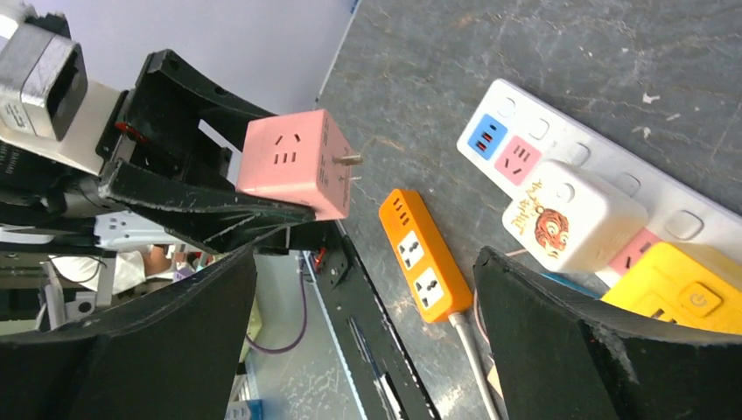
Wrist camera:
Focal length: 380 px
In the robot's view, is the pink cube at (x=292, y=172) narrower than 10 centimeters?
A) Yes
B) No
A) Yes
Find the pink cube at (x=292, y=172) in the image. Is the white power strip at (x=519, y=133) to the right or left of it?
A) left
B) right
B) right
